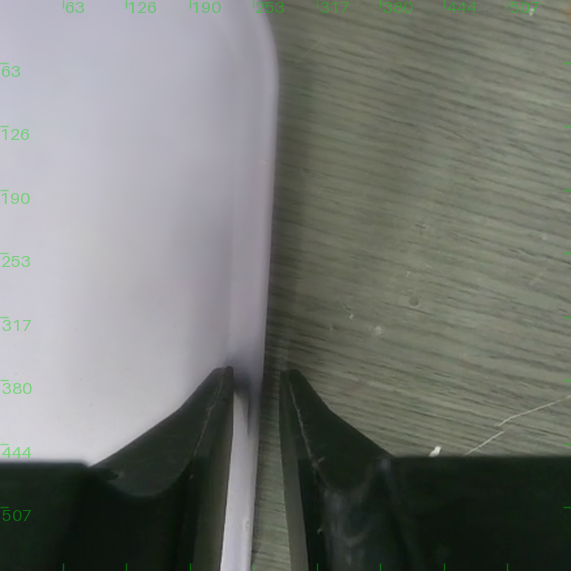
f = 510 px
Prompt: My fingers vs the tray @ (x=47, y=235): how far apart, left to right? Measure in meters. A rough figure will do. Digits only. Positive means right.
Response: -0.06

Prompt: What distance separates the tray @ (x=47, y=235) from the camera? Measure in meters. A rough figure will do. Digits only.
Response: 0.14

